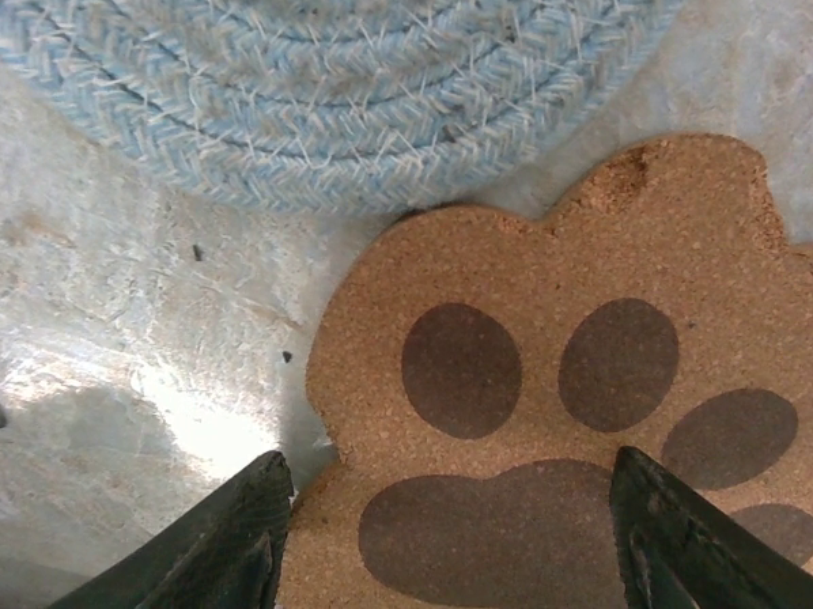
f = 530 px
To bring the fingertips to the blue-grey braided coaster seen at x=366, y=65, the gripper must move 1.2 cm to the left, 6.8 cm up and 0.8 cm forward.
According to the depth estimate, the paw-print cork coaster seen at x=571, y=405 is 9.1 cm from the camera.
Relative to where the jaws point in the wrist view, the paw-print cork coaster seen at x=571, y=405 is 1.4 cm up.
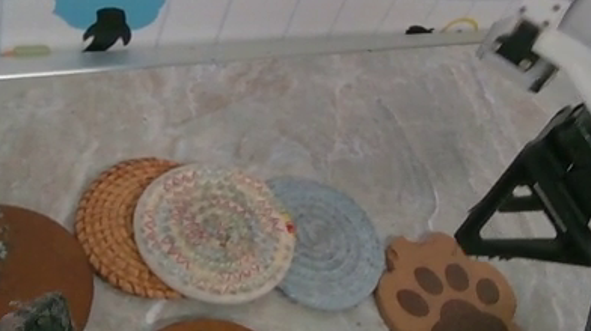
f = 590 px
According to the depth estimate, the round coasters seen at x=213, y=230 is 38.2 cm from the camera.
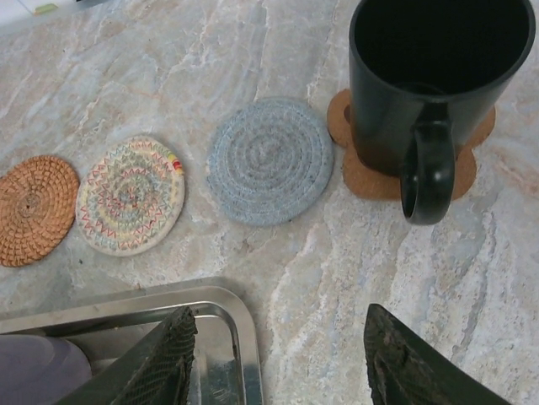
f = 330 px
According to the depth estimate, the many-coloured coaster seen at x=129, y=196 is 28.0 cm from the camera.
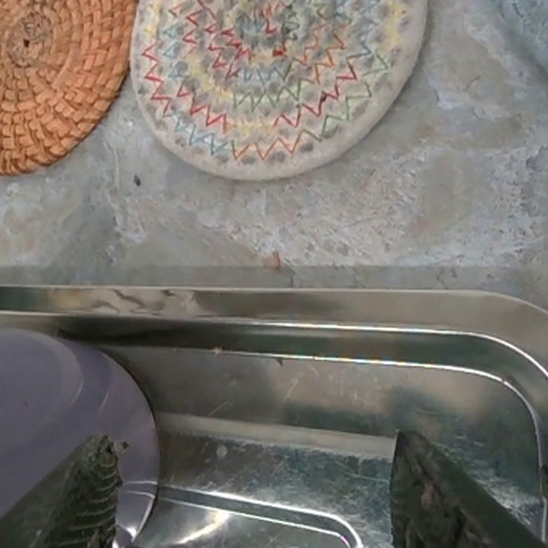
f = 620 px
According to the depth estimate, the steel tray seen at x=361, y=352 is 17.7 cm from the camera.
